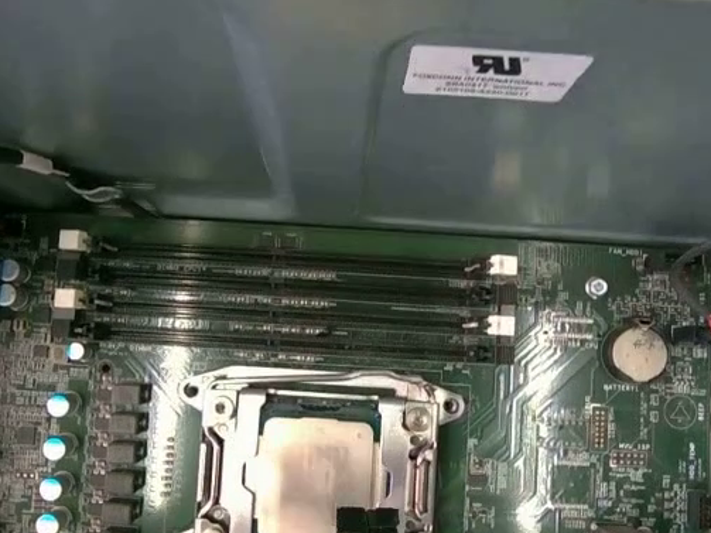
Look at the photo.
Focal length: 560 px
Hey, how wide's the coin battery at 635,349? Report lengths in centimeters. 2.3 cm.
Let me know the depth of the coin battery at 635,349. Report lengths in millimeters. 199 mm.
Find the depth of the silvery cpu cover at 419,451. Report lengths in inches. 7.7 in.
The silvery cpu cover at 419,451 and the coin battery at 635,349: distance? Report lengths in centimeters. 8.6 cm.
